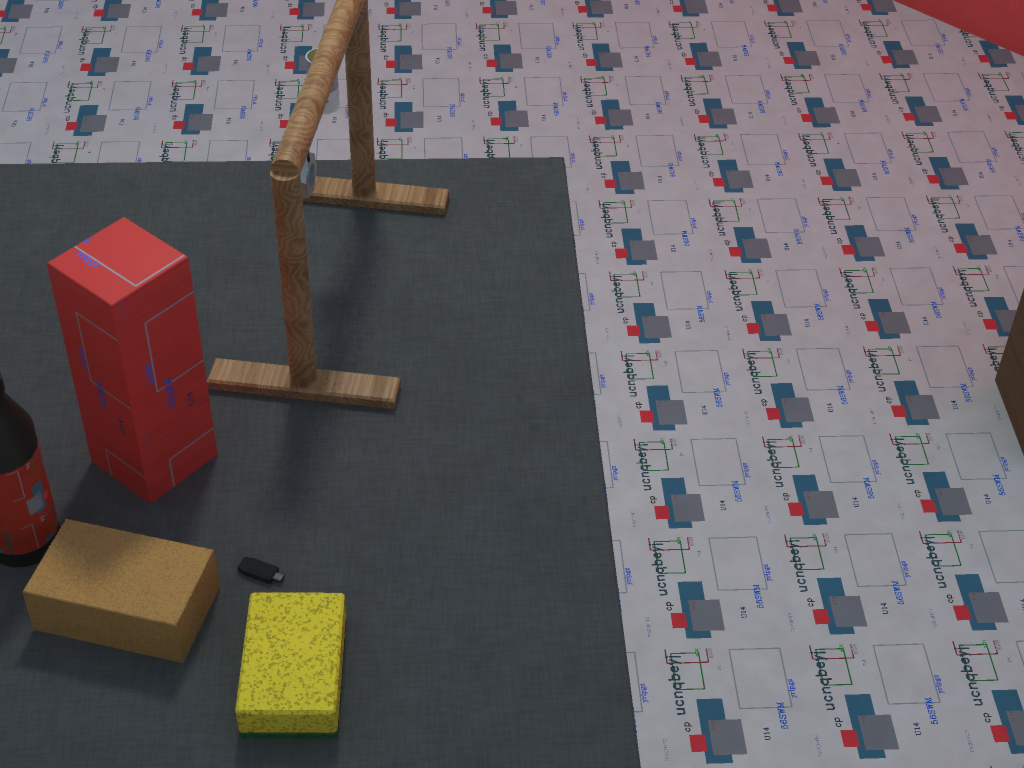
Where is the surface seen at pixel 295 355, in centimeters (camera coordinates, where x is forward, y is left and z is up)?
(134.6, 17.8, 2.3)

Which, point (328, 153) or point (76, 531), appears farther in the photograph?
point (328, 153)

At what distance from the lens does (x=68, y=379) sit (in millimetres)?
1389

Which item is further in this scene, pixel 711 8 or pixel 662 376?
pixel 711 8

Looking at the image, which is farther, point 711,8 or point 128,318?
point 711,8

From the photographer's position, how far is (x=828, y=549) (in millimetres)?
2457

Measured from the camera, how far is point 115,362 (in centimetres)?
119.0

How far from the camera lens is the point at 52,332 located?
1431mm

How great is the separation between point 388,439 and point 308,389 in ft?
0.273

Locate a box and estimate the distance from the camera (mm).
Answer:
(122,590), 1171 mm

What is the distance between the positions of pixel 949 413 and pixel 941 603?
40.3 centimetres

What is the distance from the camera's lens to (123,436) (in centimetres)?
125.2

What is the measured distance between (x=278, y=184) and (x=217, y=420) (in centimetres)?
23.4

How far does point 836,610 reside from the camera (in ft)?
7.788

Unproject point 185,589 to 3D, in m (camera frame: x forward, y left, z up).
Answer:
(1.173, 0.234, -0.147)

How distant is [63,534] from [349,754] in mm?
273

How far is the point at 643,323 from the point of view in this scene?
2813 millimetres

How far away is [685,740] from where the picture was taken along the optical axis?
7.245ft
